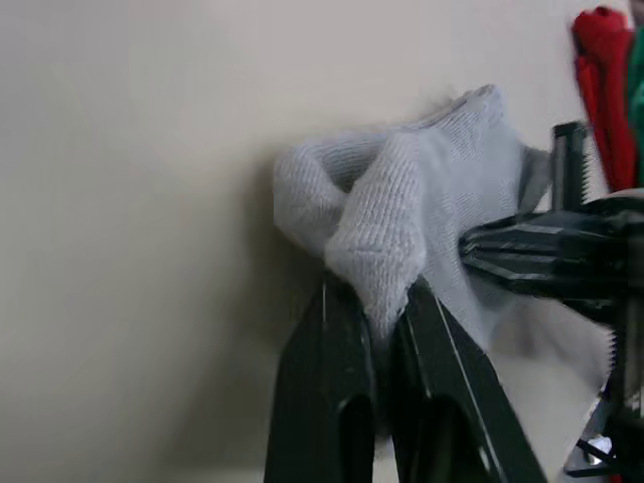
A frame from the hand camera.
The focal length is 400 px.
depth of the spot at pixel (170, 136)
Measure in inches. The depth is 3.0 inches.
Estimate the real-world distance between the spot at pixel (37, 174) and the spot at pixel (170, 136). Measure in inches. Roughly 0.9 inches.
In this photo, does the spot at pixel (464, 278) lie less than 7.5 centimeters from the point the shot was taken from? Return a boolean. False
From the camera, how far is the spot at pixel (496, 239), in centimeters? Roughly 12.2 centimeters from the viewpoint.
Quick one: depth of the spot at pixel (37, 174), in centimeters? The spot at pixel (37, 174) sits about 6.3 centimeters away.
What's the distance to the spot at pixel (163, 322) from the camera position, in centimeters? Its depth is about 7.3 centimeters.
